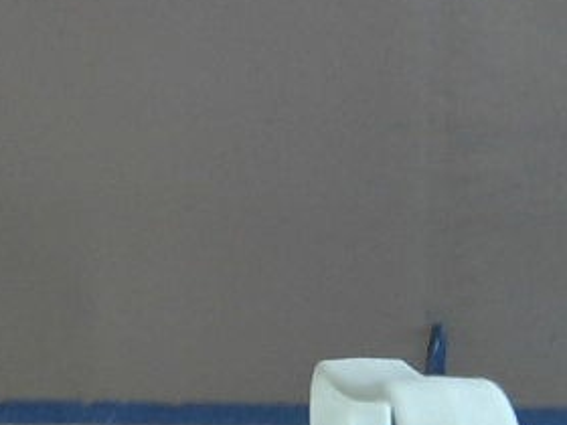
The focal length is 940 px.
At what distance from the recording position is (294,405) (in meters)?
0.36

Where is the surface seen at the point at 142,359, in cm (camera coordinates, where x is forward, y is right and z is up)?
(34.9, -5.2, -5.5)

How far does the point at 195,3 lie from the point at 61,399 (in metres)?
0.16

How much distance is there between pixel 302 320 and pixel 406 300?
1.64 inches

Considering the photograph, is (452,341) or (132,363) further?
(452,341)

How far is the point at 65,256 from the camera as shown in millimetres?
345

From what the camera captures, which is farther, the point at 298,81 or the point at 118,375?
the point at 298,81

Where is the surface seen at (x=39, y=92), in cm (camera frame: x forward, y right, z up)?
(34.9, -9.1, 4.5)

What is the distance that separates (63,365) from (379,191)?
0.14 metres

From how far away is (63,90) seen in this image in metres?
0.35

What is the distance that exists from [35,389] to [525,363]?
191mm

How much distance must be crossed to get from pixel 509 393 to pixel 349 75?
13.9 centimetres

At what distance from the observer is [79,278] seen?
0.35 m

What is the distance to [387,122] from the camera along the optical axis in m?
0.38

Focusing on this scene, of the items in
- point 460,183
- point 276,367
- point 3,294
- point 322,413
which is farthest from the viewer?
point 460,183

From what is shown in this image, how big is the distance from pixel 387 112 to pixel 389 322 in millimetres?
82

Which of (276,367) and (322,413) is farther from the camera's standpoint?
(276,367)

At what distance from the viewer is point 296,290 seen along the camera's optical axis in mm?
365

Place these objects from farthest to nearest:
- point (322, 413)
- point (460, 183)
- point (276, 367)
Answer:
point (460, 183) → point (276, 367) → point (322, 413)

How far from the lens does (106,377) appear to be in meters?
0.34

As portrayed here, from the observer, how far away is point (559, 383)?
38.6 centimetres

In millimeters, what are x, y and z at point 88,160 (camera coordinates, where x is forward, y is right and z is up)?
(351, -73, 20)

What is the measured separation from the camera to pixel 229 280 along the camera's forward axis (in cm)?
35.9
